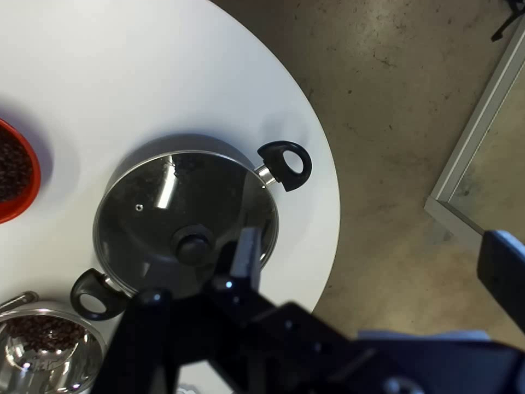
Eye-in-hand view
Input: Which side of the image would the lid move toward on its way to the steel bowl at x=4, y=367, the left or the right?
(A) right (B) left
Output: B
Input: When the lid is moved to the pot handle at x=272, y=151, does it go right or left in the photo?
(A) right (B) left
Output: A
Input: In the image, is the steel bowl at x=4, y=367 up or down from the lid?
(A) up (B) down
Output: B
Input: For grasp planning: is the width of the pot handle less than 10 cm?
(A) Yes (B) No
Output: A
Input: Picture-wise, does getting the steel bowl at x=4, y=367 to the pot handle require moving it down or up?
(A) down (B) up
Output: B
